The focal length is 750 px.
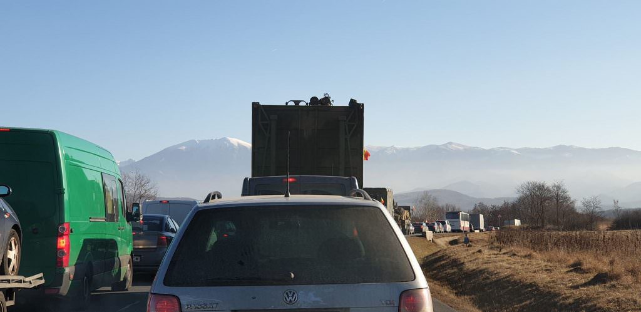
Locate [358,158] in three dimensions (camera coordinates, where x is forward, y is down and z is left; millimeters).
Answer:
(16641, 49, -841)

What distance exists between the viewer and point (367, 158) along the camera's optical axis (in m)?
19.3

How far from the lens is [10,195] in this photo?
9.90m

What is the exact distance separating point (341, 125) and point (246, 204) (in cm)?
1201

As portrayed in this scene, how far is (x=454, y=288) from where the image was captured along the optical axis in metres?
19.7

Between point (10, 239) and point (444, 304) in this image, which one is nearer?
point (10, 239)

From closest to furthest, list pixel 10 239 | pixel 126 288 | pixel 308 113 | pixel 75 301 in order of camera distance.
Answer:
pixel 10 239 → pixel 75 301 → pixel 126 288 → pixel 308 113

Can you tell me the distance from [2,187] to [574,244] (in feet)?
64.7

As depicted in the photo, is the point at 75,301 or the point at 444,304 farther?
the point at 444,304

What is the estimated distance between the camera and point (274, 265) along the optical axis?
14.4 ft

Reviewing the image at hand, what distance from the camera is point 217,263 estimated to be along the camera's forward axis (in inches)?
174

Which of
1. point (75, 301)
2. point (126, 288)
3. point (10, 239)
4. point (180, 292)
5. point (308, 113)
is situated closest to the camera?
point (180, 292)

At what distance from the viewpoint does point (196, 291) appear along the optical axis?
14.1ft

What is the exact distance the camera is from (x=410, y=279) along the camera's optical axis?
444 cm

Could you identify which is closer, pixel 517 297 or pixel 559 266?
pixel 517 297

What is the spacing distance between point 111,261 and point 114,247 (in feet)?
1.19

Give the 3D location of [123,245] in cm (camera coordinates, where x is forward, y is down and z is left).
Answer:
(1381, 164, 363)

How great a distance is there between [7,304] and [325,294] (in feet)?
17.4

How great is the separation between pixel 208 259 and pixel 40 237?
6.21m

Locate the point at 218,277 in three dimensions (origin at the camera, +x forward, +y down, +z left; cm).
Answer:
(435, 70, 59)

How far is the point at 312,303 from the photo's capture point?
4.29 m

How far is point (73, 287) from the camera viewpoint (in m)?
10.3

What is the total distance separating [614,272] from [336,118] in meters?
6.59
